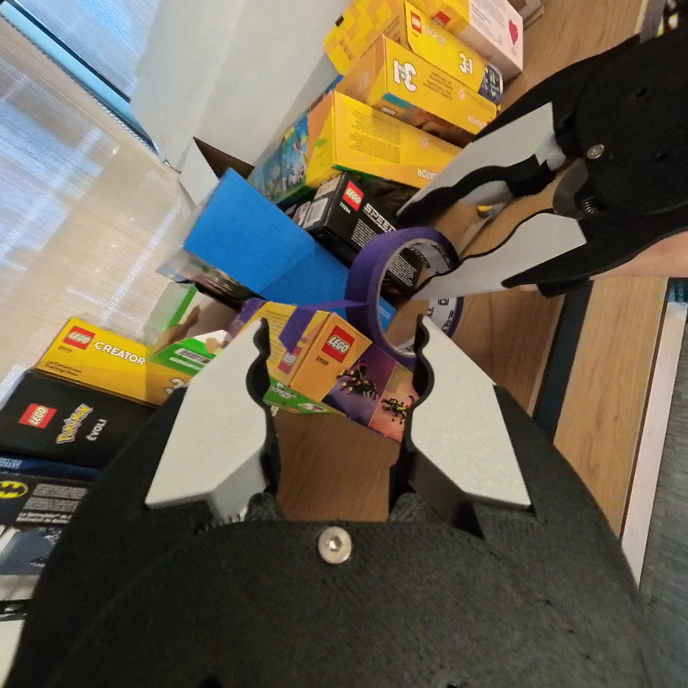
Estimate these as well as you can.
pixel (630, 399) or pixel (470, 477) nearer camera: pixel (470, 477)
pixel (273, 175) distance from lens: 35.8 centimeters
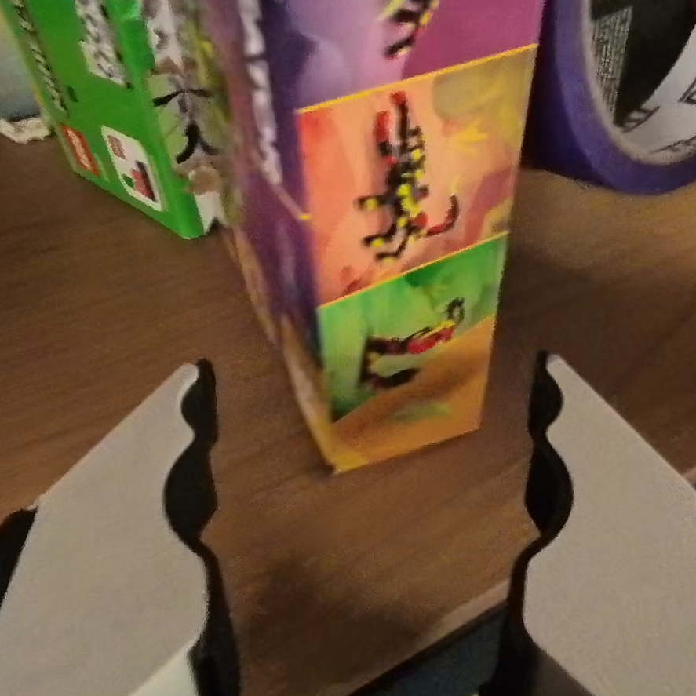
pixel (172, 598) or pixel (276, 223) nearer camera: pixel (172, 598)
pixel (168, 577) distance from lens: 7.8 centimeters
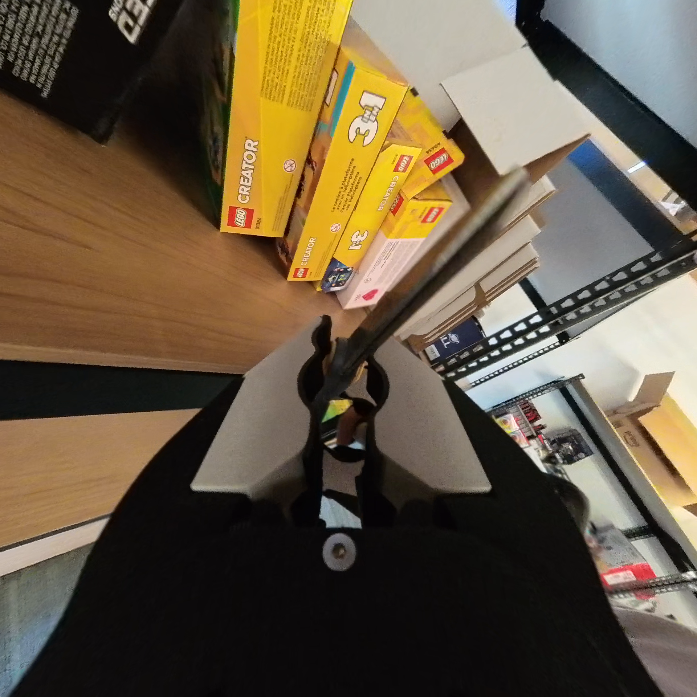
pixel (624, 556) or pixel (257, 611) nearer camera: pixel (257, 611)
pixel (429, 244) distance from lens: 37.3 centimeters
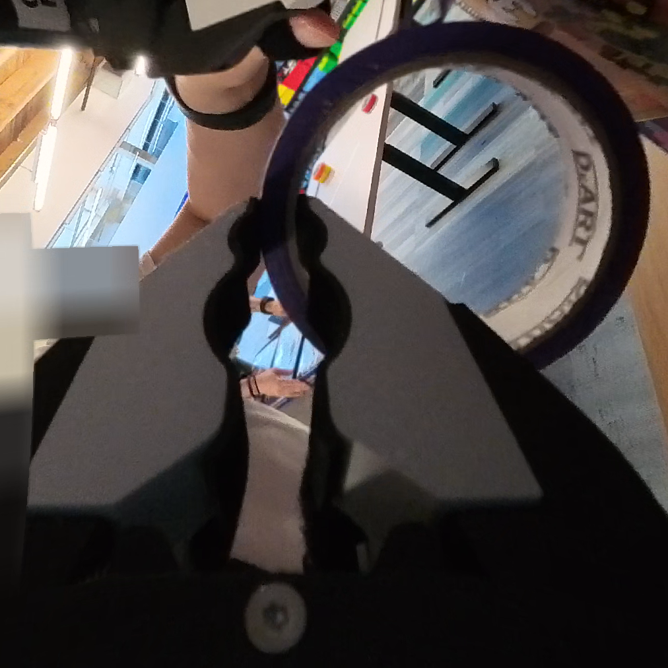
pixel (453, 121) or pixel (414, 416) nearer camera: pixel (414, 416)
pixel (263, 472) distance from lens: 44.5 centimeters
